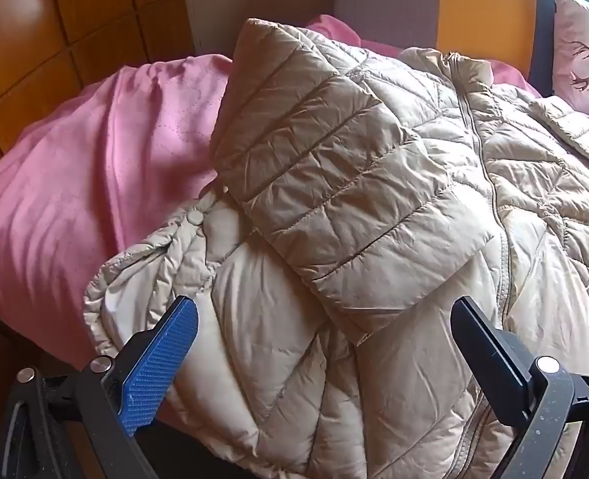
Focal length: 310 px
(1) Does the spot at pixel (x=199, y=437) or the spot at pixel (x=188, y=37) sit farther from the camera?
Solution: the spot at pixel (x=188, y=37)
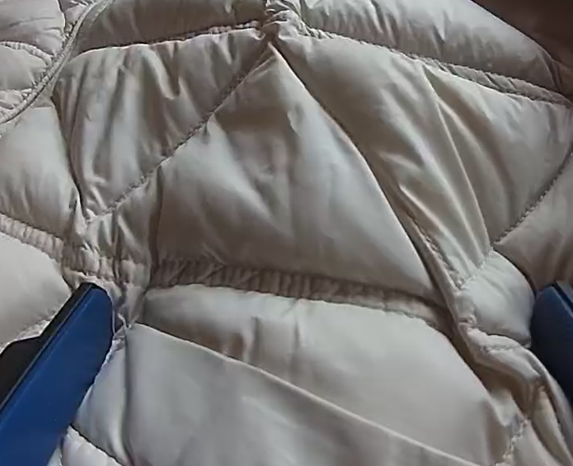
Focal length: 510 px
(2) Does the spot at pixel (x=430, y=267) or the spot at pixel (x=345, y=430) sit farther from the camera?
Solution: the spot at pixel (x=430, y=267)
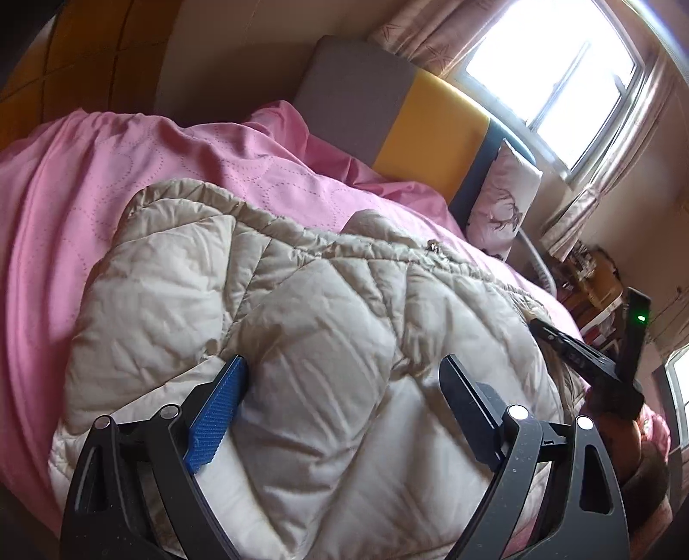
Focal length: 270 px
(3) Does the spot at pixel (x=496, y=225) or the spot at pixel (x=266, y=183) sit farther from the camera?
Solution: the spot at pixel (x=496, y=225)
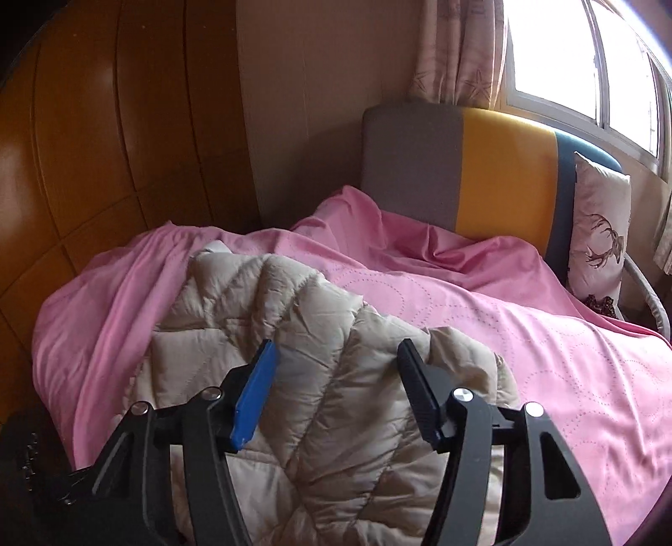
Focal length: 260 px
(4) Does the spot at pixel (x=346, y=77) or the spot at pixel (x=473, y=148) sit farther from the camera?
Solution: the spot at pixel (x=346, y=77)
